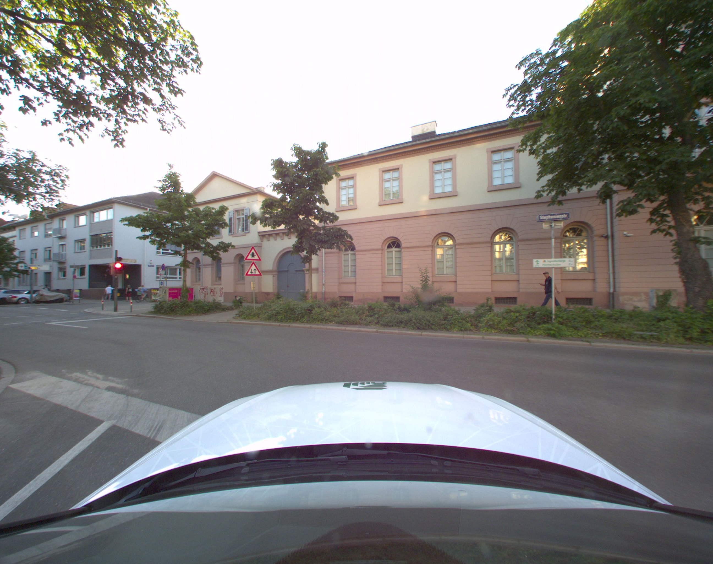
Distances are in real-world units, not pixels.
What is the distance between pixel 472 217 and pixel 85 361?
1567 centimetres

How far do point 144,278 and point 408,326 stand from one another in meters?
34.7

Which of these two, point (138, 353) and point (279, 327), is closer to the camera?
point (138, 353)

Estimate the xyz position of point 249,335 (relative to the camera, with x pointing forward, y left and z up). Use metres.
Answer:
(8.75, 3.66, -1.78)

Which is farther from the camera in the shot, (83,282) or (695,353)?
(83,282)

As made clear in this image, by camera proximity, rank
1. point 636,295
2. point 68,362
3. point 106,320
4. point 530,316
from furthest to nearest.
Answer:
point 106,320
point 636,295
point 530,316
point 68,362

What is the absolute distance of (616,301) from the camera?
11.8 m

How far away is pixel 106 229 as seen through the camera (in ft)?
96.9

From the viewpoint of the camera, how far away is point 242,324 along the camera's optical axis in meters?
11.8

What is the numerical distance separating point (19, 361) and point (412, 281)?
14.6m

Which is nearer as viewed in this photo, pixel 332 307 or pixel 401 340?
pixel 401 340

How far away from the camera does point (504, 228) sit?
14.1 metres

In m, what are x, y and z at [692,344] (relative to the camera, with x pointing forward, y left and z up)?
(6.52, -8.10, -1.54)

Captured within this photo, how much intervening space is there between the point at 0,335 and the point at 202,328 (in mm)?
6606

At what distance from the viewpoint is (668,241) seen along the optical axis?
748 centimetres

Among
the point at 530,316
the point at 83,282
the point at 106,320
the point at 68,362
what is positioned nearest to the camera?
the point at 68,362

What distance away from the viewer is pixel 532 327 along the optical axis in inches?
327

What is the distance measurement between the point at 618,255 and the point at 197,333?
1732 centimetres

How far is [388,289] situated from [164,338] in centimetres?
1149

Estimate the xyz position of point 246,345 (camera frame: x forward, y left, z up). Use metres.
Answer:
(7.04, 3.03, -1.68)

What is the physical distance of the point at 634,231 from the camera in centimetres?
1141

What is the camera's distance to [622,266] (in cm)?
1158

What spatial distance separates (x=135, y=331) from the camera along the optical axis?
9.77 m
